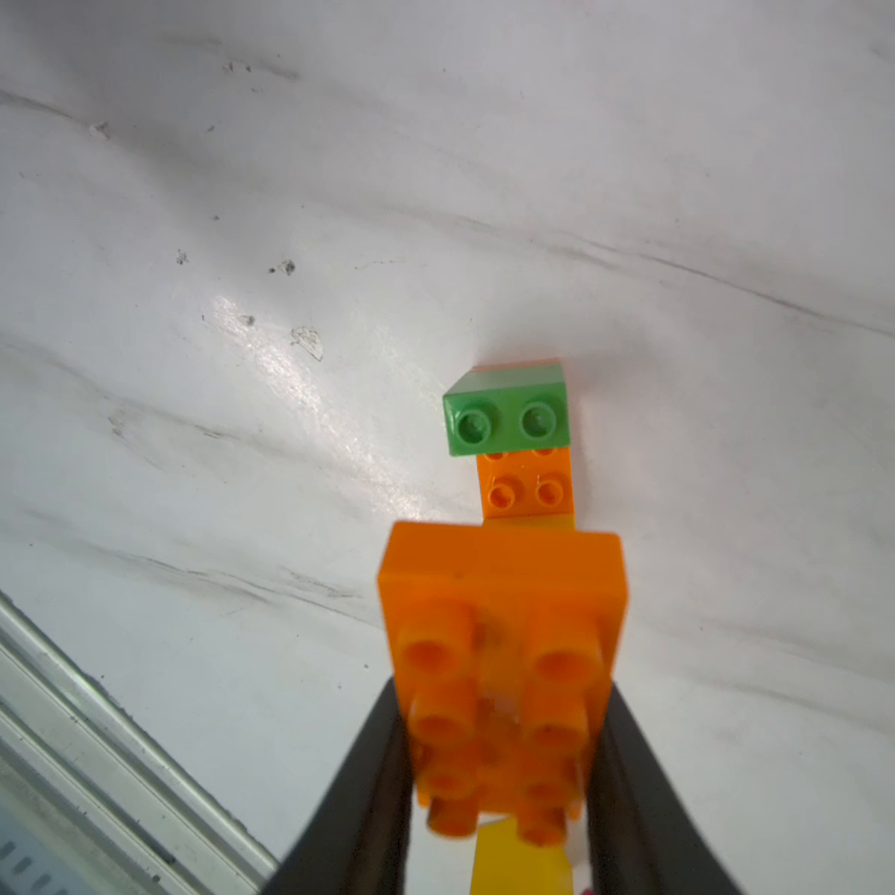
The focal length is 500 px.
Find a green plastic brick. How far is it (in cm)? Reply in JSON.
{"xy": [506, 408], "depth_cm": 12.8}
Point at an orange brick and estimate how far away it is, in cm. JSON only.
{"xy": [506, 604], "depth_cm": 6.6}
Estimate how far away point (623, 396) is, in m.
0.169
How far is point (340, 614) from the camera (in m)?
0.199
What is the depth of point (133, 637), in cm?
21.3
